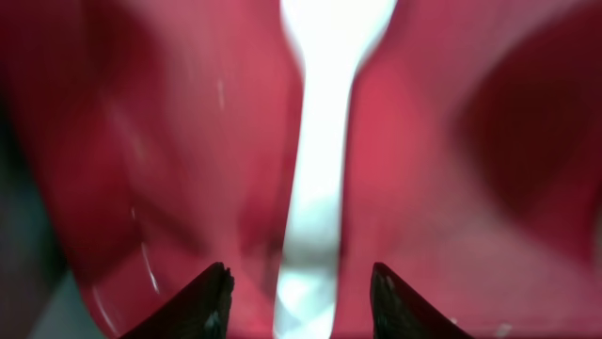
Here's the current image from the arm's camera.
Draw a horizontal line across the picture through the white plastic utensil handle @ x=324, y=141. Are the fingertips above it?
No.
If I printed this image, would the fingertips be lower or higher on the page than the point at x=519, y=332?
In the image, the fingertips appear higher than the point at x=519, y=332.
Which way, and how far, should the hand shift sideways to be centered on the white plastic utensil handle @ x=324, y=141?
My estimate is 0.3 inches right.
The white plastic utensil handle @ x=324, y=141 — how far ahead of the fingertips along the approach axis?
0.6 inches or so.
